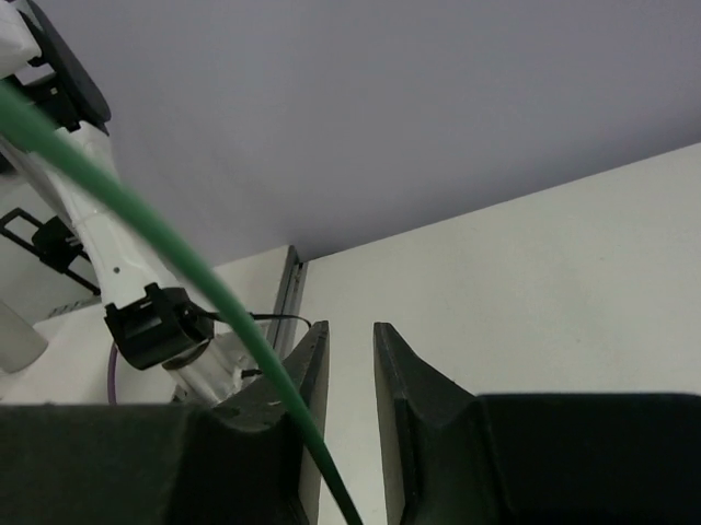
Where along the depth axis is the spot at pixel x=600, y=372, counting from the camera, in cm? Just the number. 37.8
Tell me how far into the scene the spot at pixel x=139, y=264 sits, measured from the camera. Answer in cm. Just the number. 42.5
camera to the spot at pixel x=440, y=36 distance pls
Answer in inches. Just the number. 21.8
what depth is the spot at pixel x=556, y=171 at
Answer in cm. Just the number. 65.3
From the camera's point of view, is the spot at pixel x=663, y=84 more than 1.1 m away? No.
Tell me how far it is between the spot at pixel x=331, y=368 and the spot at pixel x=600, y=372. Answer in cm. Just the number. 27.8
